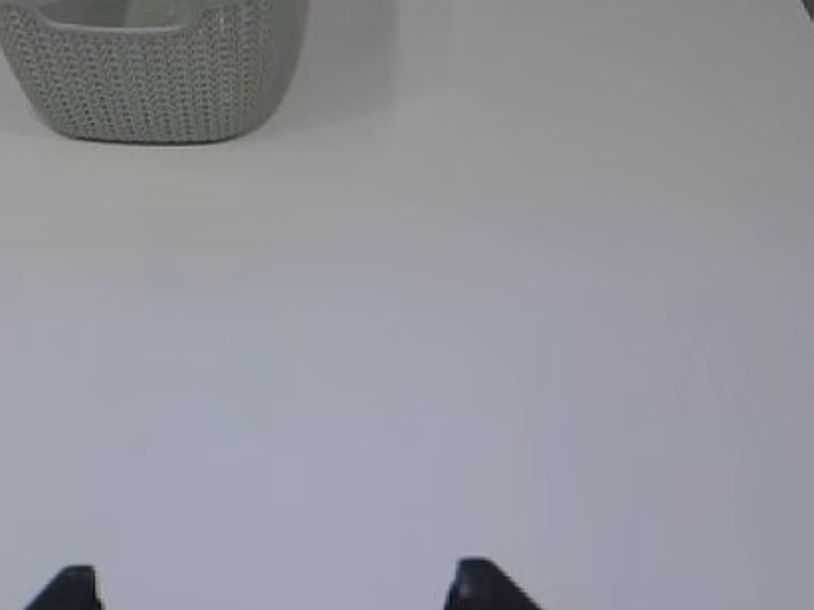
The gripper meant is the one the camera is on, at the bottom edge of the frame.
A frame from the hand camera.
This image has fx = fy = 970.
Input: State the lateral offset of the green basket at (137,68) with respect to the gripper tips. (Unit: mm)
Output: 56 millimeters left to line up with the green basket at (137,68).
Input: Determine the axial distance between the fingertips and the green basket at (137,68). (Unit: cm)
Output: Approximately 39.5 centimeters.
